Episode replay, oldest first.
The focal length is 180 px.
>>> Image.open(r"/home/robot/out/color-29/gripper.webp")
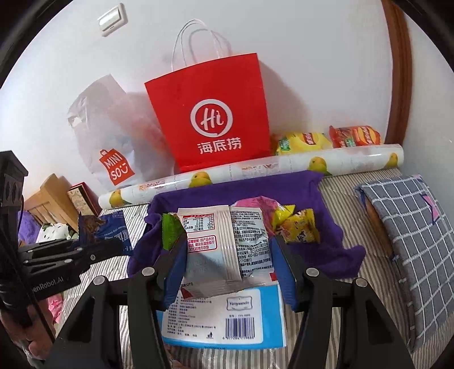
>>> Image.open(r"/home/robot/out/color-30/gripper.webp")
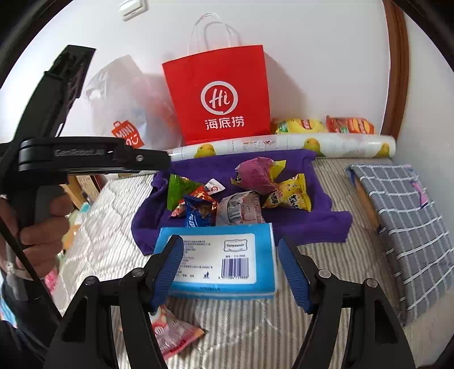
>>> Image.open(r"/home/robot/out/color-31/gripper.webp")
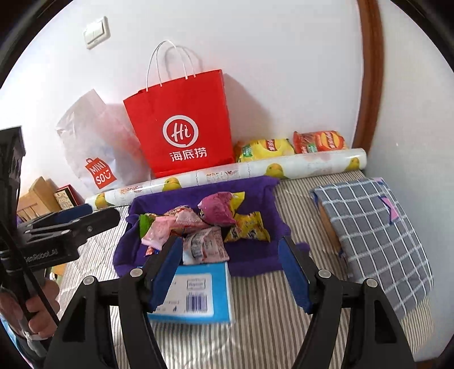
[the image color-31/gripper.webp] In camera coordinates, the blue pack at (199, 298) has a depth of 20.3 centimetres.
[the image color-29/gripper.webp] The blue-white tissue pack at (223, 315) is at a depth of 15.2 centimetres.
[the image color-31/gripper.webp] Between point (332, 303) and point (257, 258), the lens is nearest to point (332, 303).
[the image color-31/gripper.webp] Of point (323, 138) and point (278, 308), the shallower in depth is point (278, 308).
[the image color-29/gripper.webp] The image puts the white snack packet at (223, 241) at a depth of 10.5 centimetres.
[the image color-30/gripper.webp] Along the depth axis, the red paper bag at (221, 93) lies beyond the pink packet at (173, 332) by 19.5 centimetres.
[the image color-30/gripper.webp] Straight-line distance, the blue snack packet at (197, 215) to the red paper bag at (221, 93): 26.7 centimetres.
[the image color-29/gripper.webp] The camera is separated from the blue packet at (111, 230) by 14.5 centimetres.
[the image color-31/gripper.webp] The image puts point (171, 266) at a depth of 8.6 centimetres.
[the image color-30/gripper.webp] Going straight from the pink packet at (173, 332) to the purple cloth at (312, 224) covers 23.4 centimetres.
